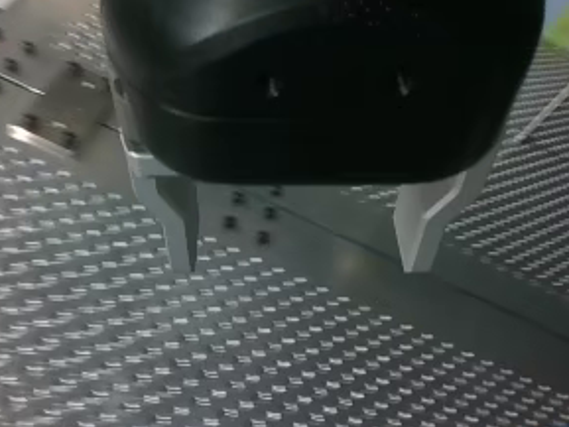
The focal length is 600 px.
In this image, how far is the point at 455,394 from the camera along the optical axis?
47.0 cm

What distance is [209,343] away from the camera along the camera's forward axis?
1.307 feet

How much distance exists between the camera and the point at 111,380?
351 mm

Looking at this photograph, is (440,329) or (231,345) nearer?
(231,345)

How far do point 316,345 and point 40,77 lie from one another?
0.308 m

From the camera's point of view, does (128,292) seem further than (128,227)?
No

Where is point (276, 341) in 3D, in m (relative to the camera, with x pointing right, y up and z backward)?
(-0.006, -0.091, -0.423)

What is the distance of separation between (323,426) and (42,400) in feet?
0.593

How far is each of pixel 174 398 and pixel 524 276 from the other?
40.0 cm

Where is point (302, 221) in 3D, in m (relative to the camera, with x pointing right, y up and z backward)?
(0.015, -0.007, -0.517)

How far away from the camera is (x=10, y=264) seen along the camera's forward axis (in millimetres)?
369

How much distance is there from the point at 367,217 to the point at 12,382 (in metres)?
0.340

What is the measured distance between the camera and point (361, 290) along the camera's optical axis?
49.6 centimetres

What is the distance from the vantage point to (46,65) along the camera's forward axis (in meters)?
0.496

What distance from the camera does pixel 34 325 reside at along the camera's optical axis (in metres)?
0.351

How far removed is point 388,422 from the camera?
1.391ft

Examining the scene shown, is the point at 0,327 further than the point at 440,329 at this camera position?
No

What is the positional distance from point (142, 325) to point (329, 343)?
14.2cm

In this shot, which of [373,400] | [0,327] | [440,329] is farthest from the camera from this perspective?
[440,329]

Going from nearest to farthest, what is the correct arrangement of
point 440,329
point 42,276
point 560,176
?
point 42,276, point 440,329, point 560,176

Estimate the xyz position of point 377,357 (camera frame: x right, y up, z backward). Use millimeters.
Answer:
(71, -110, -458)

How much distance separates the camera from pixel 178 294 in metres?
0.412

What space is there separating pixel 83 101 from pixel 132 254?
150 millimetres
